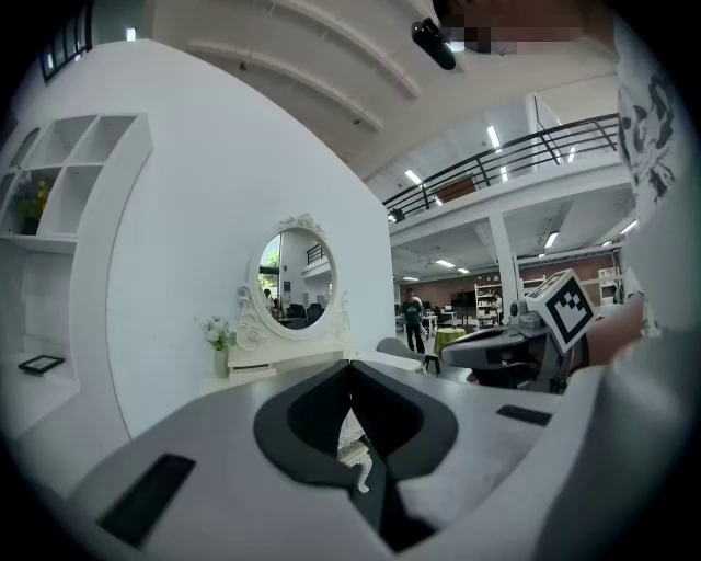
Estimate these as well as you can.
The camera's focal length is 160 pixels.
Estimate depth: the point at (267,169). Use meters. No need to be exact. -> 0.9
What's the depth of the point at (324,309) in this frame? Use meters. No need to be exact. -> 1.0
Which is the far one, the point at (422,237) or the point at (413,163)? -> point at (413,163)
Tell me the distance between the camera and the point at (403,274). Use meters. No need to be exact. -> 5.4
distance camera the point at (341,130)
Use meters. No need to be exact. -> 3.4
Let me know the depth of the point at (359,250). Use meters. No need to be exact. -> 1.3
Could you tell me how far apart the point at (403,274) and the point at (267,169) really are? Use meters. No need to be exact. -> 5.1
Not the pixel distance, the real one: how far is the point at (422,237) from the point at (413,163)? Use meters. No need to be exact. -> 2.4
